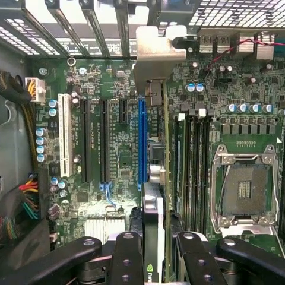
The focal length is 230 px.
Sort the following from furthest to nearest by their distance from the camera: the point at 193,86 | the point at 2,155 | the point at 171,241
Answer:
the point at 193,86, the point at 2,155, the point at 171,241

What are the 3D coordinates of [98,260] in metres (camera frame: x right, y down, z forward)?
(-0.018, 0.047, 0.092)

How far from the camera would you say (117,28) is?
0.17m

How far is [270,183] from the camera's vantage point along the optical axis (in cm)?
26.5

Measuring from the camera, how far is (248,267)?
0.09m

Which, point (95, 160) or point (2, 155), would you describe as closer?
point (2, 155)

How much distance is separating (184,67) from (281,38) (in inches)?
3.92

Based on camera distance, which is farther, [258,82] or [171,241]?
[258,82]

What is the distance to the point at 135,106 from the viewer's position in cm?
25.4

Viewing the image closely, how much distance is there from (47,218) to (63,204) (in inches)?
0.80

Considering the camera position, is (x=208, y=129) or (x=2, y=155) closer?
(x=2, y=155)

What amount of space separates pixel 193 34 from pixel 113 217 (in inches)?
8.24

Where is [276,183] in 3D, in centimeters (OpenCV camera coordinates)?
(15.3, 4.7, 26.5)

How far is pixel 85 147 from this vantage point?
0.820ft

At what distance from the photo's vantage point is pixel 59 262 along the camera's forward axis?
83 mm

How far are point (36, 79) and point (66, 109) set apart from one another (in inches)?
1.58

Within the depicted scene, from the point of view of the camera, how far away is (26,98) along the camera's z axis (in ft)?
0.66

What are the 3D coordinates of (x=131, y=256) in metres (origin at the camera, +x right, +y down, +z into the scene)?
(-0.004, 0.043, 0.087)

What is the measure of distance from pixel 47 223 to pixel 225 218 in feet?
0.63

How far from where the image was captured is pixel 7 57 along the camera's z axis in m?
0.21

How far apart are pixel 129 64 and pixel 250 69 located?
0.13 meters

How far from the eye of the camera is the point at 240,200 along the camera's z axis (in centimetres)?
26.5

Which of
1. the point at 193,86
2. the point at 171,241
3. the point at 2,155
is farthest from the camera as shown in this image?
the point at 193,86
